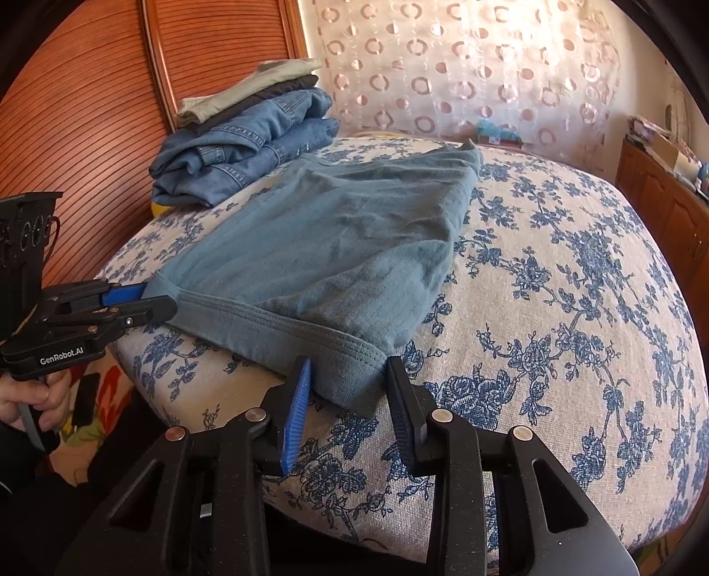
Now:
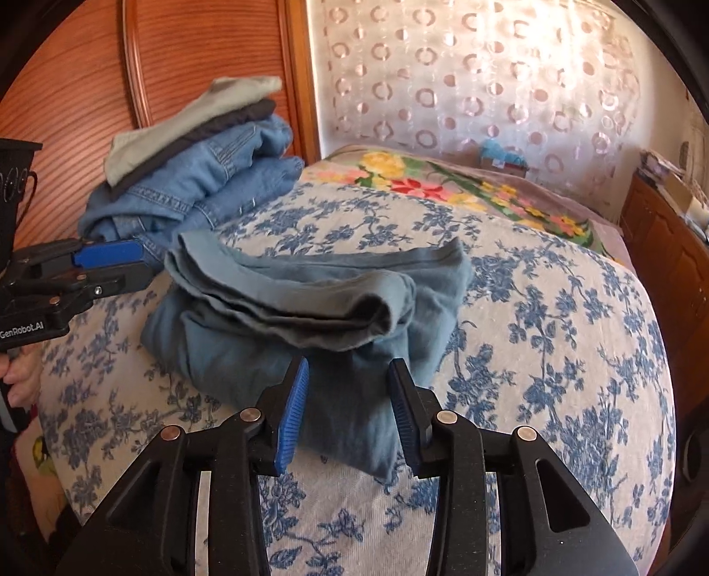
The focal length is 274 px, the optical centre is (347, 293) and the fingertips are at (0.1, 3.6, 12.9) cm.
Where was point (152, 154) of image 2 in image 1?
[234, 103]
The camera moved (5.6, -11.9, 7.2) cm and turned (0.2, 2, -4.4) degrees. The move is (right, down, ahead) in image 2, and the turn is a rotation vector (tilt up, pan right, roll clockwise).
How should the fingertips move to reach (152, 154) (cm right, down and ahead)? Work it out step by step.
In image 1: (234, 103)
Lens distortion: too large to triangulate
Estimated depth ≈ 19.4 cm
Right of the camera ≈ -19.3 cm
Down from the camera ≈ -13.8 cm
From the fingertips = (right, down, depth) - fingertips = (-19.3, -13.8, 19.4) - (0.1, 3.6, 12.9) = (-19.4, -17.4, 6.5) cm
Between the fingers? no
